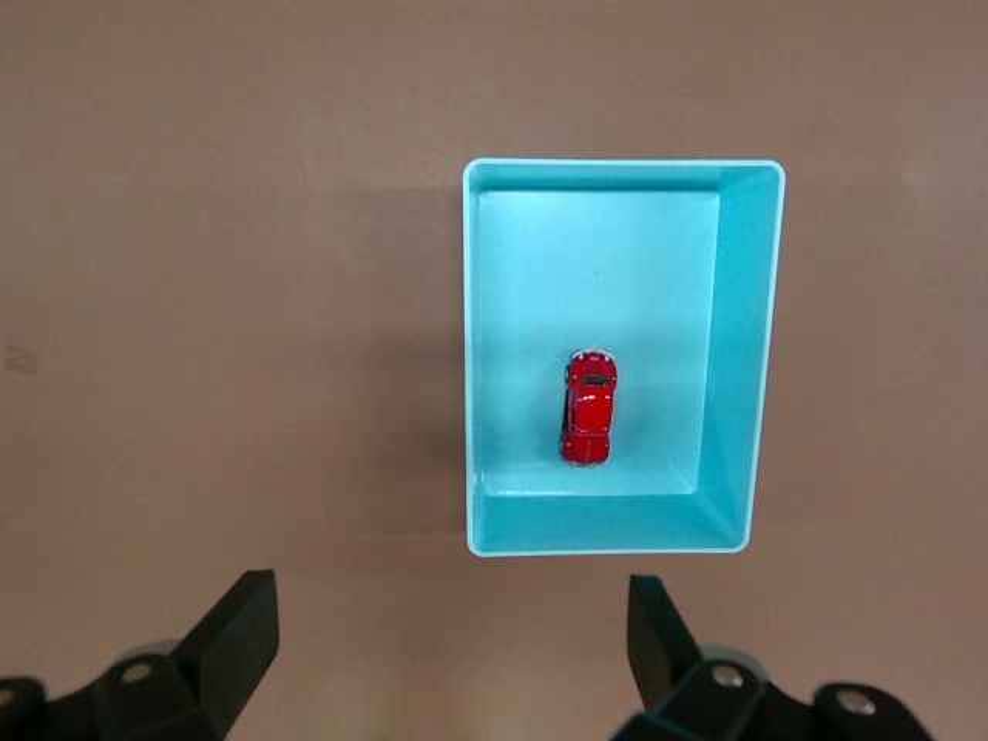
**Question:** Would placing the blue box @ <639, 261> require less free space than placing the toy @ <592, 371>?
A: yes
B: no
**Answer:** B

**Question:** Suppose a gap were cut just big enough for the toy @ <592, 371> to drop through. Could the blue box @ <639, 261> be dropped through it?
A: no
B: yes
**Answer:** A

